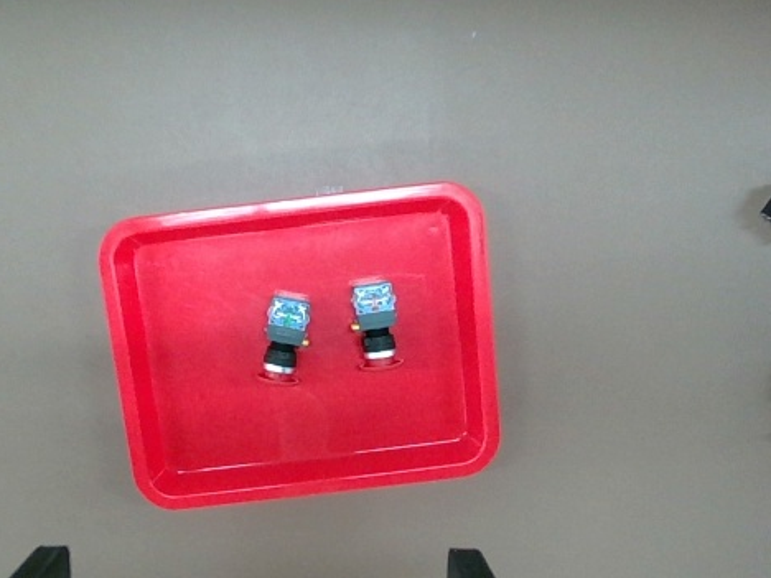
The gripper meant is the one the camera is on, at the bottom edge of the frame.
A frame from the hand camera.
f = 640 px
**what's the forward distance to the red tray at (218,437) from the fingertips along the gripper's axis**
Projected onto the approach axis, the distance from the fingertips to the red tray comes to 427 mm.

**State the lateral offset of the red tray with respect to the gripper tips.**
The lateral offset of the red tray from the gripper fingertips is 68 mm to the left.

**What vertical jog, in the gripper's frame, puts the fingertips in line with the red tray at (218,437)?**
In the gripper's frame, the vertical correction needed to align with the red tray at (218,437) is 83 mm down.

